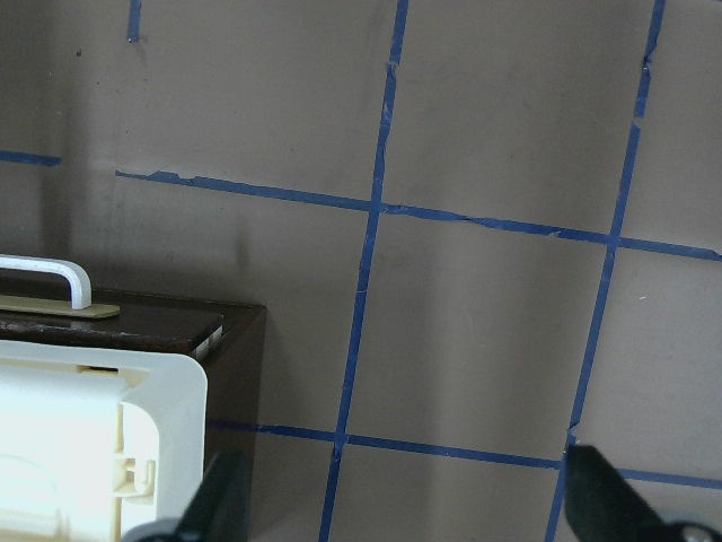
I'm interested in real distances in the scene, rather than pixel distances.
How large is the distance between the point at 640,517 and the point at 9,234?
57.4 centimetres

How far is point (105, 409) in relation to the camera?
0.247 m

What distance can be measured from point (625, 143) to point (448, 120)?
17.3 centimetres

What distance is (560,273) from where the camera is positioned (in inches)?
20.55

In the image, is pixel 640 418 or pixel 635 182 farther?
pixel 640 418

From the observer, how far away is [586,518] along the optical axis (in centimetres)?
13.2

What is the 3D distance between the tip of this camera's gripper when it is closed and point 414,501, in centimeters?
43.8

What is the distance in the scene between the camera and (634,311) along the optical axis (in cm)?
52.8

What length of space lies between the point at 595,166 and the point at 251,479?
0.464m

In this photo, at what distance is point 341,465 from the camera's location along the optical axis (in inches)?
21.56

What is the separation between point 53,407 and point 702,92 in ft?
1.915

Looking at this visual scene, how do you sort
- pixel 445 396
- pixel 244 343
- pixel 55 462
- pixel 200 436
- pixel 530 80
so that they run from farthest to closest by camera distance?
1. pixel 445 396
2. pixel 530 80
3. pixel 244 343
4. pixel 200 436
5. pixel 55 462

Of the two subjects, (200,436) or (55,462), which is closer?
(55,462)

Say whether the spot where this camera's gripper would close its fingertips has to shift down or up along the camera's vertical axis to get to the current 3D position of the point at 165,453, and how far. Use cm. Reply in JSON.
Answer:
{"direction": "down", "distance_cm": 3.1}

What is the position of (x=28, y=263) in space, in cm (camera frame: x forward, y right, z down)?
(39.1, -25.0, -0.6)

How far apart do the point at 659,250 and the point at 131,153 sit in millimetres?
523

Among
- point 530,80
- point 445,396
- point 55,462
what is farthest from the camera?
point 445,396

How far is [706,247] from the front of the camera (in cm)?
52.0

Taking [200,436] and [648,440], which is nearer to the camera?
[200,436]

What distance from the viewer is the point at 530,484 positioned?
0.553 metres

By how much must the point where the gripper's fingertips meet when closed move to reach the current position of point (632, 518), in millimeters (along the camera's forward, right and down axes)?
(-50, 45, -6)

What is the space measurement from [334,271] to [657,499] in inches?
16.63

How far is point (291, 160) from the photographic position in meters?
0.503

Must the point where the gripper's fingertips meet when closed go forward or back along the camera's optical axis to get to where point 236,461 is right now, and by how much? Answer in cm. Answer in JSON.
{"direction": "back", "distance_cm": 2.2}

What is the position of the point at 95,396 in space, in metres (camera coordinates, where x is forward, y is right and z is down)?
(0.251, -0.129, 0.060)

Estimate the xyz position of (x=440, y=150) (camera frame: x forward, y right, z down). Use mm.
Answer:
(503, 74, -115)

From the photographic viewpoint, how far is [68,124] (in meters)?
0.495
